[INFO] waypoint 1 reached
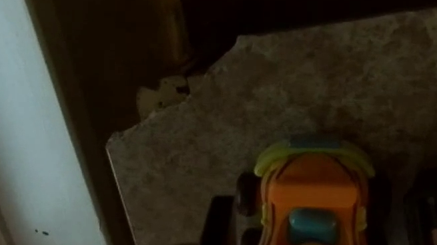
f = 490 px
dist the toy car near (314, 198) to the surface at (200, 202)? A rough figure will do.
11 centimetres

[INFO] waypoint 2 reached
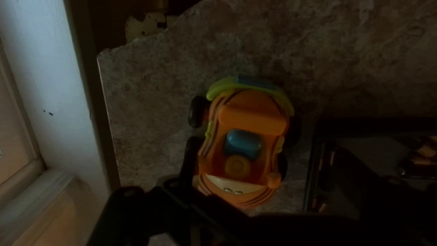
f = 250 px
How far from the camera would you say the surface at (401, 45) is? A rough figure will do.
20 centimetres

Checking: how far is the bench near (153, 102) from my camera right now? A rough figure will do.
24 centimetres

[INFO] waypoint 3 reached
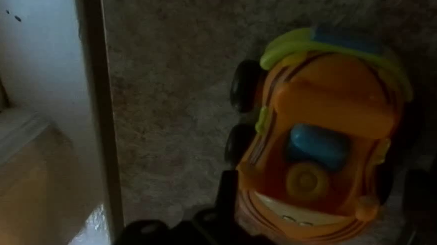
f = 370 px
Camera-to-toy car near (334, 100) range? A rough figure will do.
14 centimetres

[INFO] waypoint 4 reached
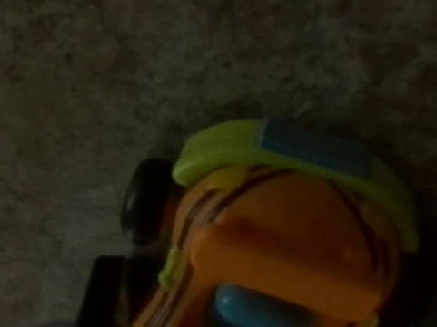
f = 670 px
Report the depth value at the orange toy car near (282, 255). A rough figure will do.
17 centimetres

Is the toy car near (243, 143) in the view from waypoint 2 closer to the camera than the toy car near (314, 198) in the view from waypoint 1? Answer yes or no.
yes

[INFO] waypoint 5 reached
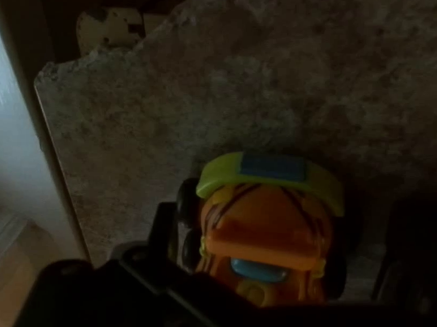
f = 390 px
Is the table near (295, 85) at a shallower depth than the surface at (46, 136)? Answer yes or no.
yes

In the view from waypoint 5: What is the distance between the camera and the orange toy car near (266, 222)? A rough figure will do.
17 centimetres

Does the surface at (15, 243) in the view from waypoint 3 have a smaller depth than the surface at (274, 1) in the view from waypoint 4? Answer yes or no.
no

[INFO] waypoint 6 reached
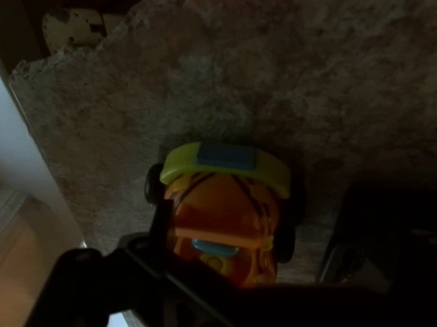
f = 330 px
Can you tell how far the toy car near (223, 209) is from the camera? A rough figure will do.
16 centimetres

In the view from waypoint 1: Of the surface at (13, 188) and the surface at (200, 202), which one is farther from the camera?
the surface at (13, 188)

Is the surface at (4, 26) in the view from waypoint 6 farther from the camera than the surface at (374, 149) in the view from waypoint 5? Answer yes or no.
yes

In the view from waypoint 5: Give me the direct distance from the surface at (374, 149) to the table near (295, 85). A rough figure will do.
5 centimetres

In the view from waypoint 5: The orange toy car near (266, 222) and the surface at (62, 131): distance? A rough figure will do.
14 centimetres

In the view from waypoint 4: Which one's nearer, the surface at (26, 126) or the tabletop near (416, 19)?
the tabletop near (416, 19)

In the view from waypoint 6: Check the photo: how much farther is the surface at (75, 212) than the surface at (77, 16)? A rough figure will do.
11 centimetres

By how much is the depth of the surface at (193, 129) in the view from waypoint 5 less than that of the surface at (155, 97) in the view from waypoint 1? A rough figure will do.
14 centimetres

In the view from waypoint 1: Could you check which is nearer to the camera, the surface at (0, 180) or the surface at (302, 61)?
the surface at (302, 61)

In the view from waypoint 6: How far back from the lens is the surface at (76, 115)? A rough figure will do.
20 centimetres

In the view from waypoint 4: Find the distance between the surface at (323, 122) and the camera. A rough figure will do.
21 centimetres

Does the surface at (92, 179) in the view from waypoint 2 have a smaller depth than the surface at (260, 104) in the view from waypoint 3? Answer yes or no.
no

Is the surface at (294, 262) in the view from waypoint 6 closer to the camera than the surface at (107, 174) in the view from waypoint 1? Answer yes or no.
yes

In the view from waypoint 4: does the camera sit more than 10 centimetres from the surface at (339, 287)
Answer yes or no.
yes

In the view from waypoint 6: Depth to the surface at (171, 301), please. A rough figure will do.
9 centimetres

